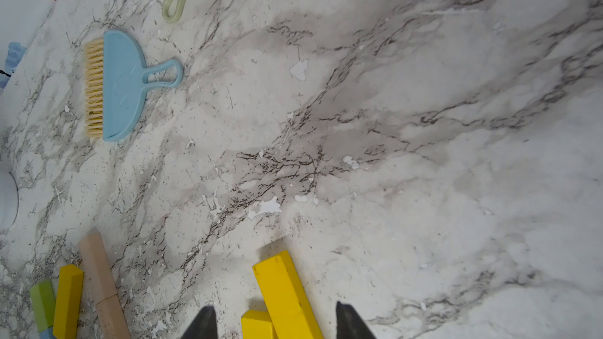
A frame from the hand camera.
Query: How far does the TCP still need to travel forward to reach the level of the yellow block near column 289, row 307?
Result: The yellow block near column 289, row 307 is 0.07 meters ahead.
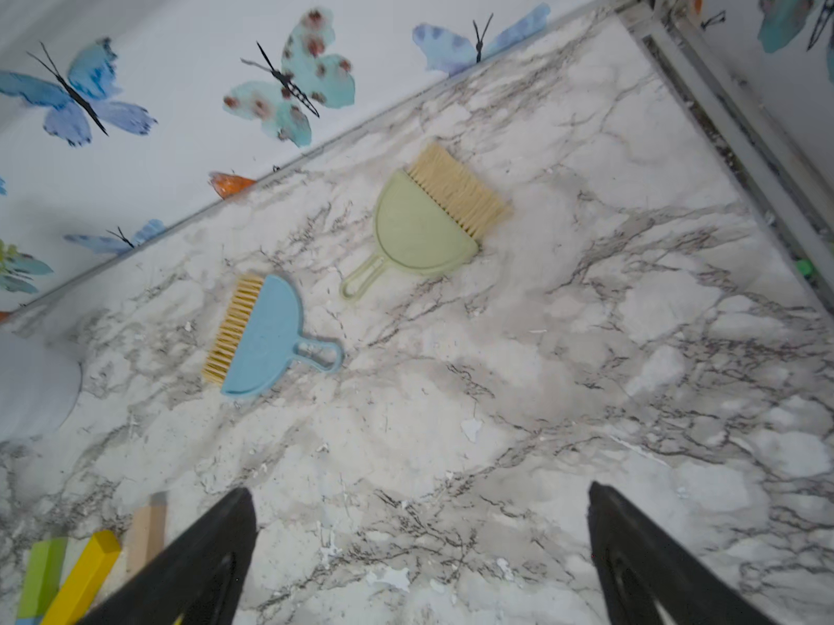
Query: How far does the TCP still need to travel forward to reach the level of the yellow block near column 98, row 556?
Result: The yellow block near column 98, row 556 is 0.13 meters ahead.
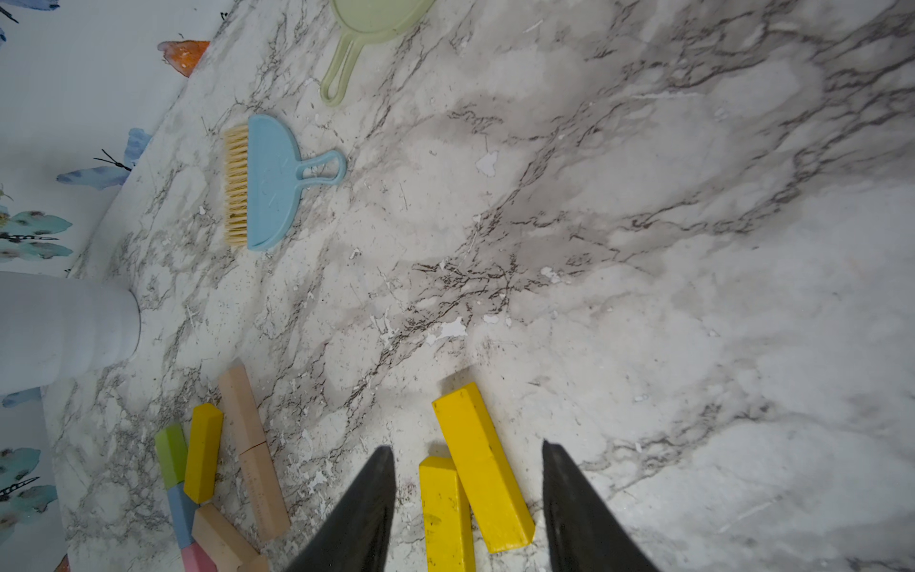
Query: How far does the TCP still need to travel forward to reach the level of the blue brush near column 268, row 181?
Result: The blue brush near column 268, row 181 is 0.25 meters ahead.
